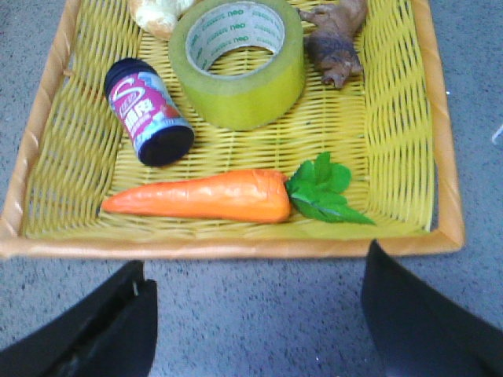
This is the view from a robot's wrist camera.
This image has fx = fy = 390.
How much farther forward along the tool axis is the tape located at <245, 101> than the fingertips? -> 0.203 m
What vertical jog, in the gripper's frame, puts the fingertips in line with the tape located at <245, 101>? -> up: 0.022 m
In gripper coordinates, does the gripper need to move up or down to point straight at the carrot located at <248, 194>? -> down
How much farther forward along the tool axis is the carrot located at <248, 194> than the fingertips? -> 0.150 m
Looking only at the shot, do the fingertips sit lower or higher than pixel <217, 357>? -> higher
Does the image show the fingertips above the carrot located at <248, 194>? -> no
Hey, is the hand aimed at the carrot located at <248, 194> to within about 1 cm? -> no
